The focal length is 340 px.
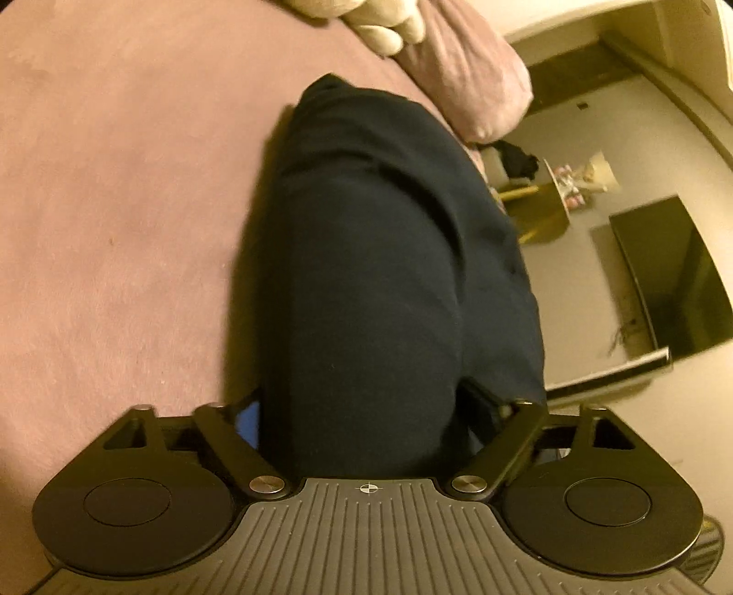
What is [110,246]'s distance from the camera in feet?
0.36

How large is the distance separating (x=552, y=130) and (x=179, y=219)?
308.8 centimetres

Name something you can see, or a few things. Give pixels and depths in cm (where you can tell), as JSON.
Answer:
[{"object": "purple bed", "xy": [115, 206], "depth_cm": 11.6}, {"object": "yellow side table", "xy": [541, 215], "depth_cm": 206.5}, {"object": "dark TV", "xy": [674, 279]}, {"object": "folded dark navy garment", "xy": [390, 275]}]

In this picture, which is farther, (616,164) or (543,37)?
(543,37)

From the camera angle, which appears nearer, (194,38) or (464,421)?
(464,421)

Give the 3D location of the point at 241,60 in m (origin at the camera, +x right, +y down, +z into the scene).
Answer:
(-0.102, -0.195, 0.207)

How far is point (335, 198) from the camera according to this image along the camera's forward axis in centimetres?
14.9

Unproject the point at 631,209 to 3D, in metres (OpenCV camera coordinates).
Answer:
(1.603, -0.584, 1.572)

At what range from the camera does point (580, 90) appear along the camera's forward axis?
2249 mm

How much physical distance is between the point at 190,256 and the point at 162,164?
54 millimetres

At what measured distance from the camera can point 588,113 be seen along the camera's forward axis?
6.959ft

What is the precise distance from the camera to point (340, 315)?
0.12 metres

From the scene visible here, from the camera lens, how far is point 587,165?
1660 millimetres

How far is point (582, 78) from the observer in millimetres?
2274

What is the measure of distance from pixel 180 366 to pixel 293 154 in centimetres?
12.7

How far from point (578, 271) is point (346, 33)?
6.334 feet

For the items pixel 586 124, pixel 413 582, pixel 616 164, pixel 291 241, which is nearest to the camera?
pixel 413 582

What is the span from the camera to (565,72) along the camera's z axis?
7.976ft
